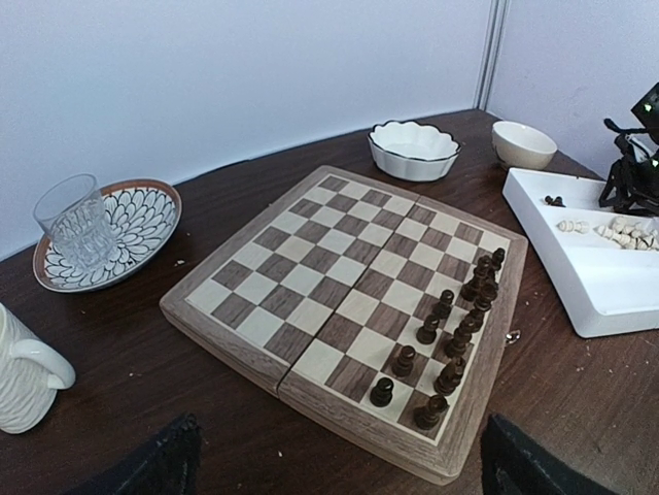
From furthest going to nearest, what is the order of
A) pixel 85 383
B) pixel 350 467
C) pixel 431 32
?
pixel 431 32 > pixel 85 383 > pixel 350 467

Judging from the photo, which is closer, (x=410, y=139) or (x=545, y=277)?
(x=545, y=277)

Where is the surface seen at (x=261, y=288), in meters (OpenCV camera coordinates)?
(-0.070, 0.027, 0.307)

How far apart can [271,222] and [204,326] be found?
0.145 m

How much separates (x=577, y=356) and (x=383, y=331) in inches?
8.05

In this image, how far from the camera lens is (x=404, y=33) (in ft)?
1.854

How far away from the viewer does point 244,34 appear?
1.391 ft

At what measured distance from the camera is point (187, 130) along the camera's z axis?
466 mm

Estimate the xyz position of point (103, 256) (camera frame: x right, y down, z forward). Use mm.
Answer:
(-275, -2, 342)

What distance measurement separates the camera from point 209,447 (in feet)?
0.732

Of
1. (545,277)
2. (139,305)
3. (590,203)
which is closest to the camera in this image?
(139,305)

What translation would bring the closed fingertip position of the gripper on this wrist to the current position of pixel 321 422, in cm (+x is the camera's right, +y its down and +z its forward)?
(-1.4, 6.8, 14.3)

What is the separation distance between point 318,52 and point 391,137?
19.1 cm

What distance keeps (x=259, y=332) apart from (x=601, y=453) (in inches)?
12.50

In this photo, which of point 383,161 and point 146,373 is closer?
point 146,373

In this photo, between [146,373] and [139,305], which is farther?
[139,305]

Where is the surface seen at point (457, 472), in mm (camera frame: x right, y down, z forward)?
(80, 144, 193)

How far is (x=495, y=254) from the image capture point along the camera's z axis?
1.035 ft

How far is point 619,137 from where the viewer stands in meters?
0.416

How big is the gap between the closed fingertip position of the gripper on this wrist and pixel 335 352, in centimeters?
16.9

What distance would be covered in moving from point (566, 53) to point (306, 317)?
77.0 centimetres

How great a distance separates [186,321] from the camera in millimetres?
277

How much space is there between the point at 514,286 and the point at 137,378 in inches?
14.39

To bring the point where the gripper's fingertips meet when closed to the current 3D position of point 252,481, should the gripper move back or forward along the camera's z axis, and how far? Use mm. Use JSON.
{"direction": "forward", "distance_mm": 115}

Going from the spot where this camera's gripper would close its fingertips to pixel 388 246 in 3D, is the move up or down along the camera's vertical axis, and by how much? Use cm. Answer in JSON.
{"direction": "up", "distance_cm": 6.4}

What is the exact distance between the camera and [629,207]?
427 mm

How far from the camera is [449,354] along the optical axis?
0.848 feet
